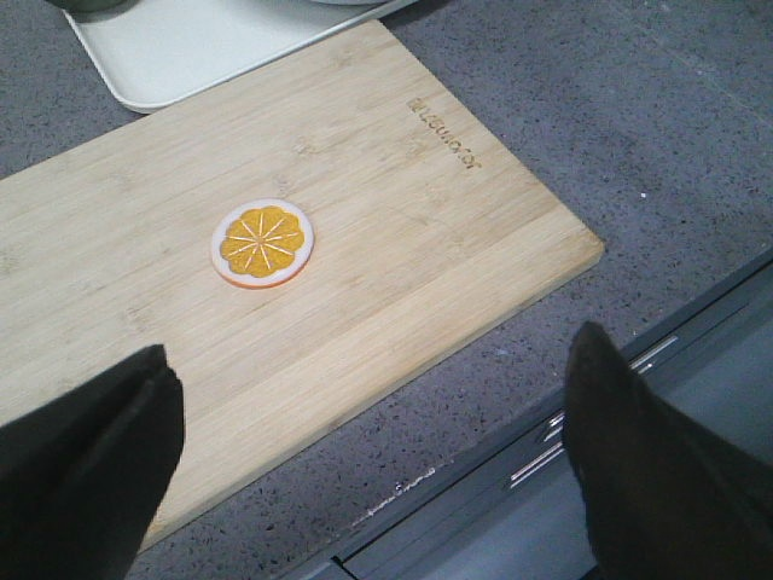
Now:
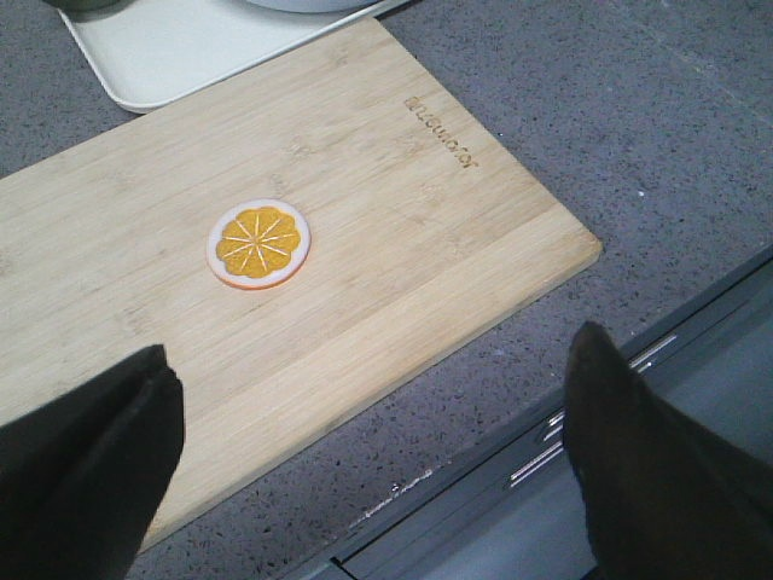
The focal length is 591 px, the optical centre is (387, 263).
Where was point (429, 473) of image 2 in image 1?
[432, 471]
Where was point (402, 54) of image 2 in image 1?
[406, 56]
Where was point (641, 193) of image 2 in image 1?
[644, 195]
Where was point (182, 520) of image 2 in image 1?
[185, 517]
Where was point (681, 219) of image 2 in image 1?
[683, 220]
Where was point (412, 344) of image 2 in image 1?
[415, 344]
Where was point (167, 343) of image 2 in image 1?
[169, 342]
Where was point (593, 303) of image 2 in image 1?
[596, 304]
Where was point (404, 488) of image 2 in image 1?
[406, 487]
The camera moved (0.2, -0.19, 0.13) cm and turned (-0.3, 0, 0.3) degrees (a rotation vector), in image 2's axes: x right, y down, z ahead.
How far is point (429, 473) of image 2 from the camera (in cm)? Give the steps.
Same point in image 1: (432, 471)
Lens distortion: small
Corrected for the turn = (432, 471) rotated by (0.3, 0, -0.3) degrees = (433, 467)
Shift in y = 467 − 473 = -6 px, too small to triangulate
Depth by eye ≈ 28.2 cm
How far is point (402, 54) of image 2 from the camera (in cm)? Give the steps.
Same point in image 1: (406, 56)
Lens distortion: small
Corrected for the turn = (406, 56) rotated by (0.3, 0, -0.3) degrees = (405, 52)
Shift in x = 405 − 402 = 3 px, too small to triangulate
Depth by eye ≈ 41.5 cm
